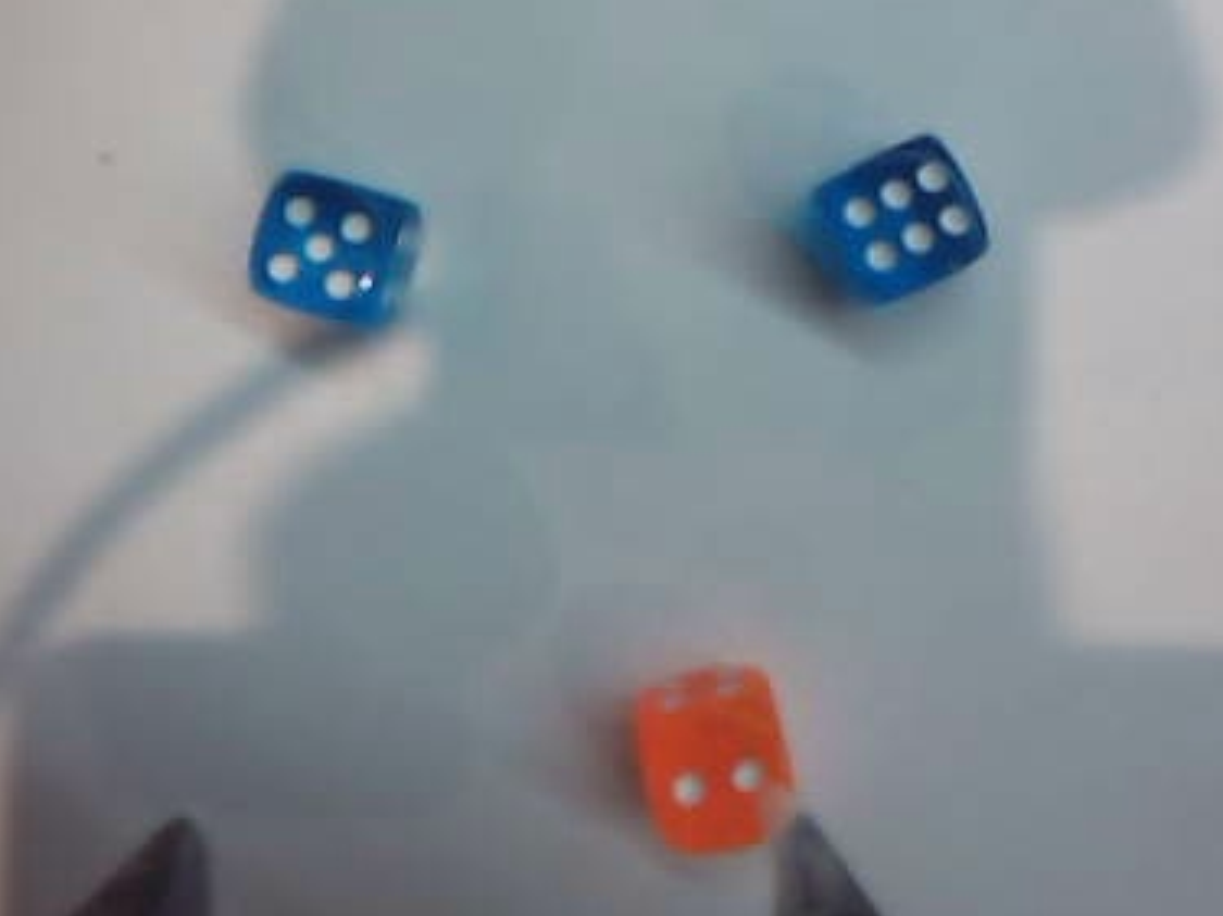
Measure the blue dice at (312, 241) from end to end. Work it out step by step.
Actual span ~ 1.4 cm
Edge pixels: (258, 224), (410, 274)
Span in the image = sqrt((410 - 258)**2 + (274 - 224)**2) = 160 px
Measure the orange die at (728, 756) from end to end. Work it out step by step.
Actual span ~ 1.2 cm
Edge pixels: (642, 778), (785, 742)
Span in the image = sqrt((785 - 642)**2 + (778 - 742)**2) = 147 px
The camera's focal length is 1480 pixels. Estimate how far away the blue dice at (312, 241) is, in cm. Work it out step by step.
Distance = focal length * actual span / span in the image = 1480 * 1.4 / 160 = 12.9 cm
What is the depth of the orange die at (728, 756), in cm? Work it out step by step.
Distance = focal length * actual span / span in the image = 1480 * 1.2 / 147 = 12.1 cm
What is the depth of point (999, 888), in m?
0.131
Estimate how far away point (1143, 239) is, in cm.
13.2
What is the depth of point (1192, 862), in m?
0.131
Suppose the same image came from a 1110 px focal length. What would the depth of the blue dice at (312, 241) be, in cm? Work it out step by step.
Distance = focal length * actual span / span in the image = 1110 * 1.4 / 160 = 9.7 cm
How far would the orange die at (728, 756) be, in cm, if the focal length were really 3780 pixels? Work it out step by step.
Distance = focal length * actual span / span in the image = 3780 * 1.2 / 147 = 30.9 cm
